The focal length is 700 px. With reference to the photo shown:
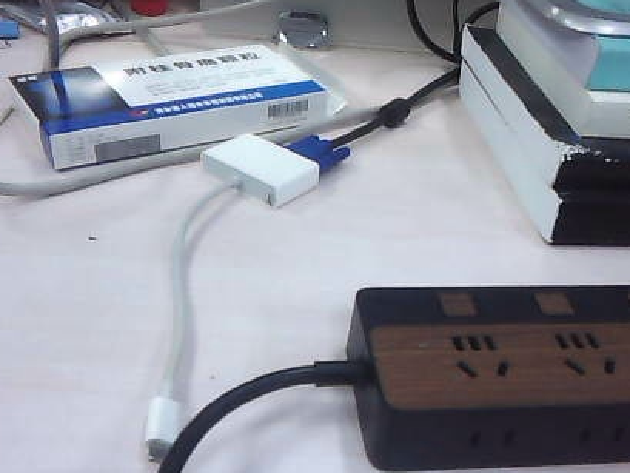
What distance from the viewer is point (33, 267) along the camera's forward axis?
34.4 cm

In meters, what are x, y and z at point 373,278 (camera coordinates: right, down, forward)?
(0.030, 0.021, 0.353)

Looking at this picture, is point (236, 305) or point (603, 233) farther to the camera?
point (603, 233)

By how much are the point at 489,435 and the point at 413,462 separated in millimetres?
29

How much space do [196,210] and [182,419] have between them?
0.493 feet

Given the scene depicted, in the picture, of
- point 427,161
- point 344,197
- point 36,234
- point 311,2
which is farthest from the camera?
point 311,2

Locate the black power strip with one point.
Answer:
[583,378]

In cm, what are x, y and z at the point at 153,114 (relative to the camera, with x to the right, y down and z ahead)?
(-10.0, -7.5, 44.1)

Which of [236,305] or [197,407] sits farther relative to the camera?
[236,305]

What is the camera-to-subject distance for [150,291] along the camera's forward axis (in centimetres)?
33.3

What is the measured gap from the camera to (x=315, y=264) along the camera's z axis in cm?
36.1

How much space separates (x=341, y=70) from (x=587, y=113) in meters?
0.25

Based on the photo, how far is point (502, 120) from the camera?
45.7cm

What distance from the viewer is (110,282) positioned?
0.34 meters

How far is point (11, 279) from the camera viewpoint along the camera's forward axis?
1.098ft

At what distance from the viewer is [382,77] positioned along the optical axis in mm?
581

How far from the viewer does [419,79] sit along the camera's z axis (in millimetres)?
583

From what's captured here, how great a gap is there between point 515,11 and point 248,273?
0.27 meters
